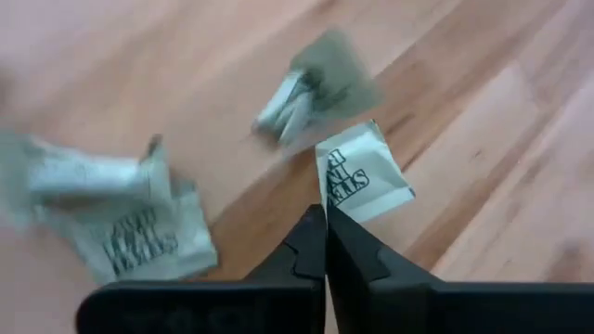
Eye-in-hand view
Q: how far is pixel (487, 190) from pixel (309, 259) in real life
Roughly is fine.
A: 13 cm
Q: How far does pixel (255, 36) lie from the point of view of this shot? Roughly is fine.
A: 12 cm
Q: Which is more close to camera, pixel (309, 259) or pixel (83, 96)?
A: pixel (309, 259)
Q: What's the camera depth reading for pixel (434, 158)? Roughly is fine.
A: 15 cm
